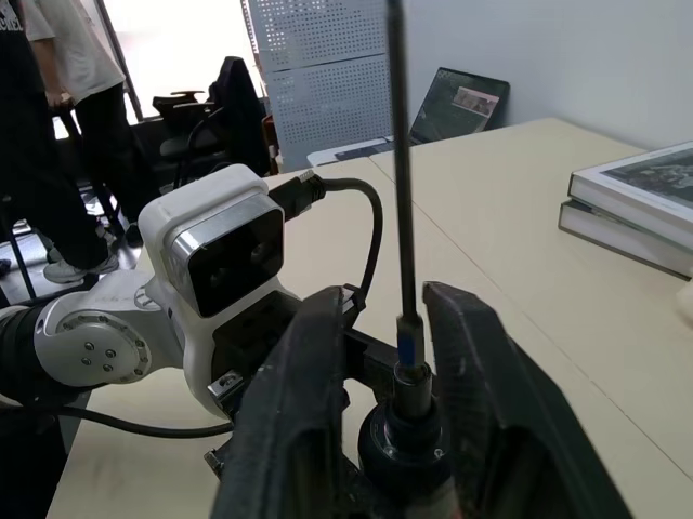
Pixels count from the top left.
From the viewpoint of this photo, the spot at pixel 675,281 is 0.399m away.
Comparing how far the spot at pixel 445,78 and the spot at pixel 533,388 are from the camera, the farther is the spot at pixel 445,78.
Between the spot at pixel 330,31 and the spot at pixel 162,238, the one that comes first in depth is the spot at pixel 162,238.
The distance separating the spot at pixel 41,360 and the spot at pixel 162,238 is roughly 0.151m.
The Euclidean distance from the spot at pixel 533,388 to the spot at pixel 445,78 measures 1.203m.
Comparing the spot at pixel 227,413 with the spot at pixel 41,360, the nearer to the camera is the spot at pixel 227,413.
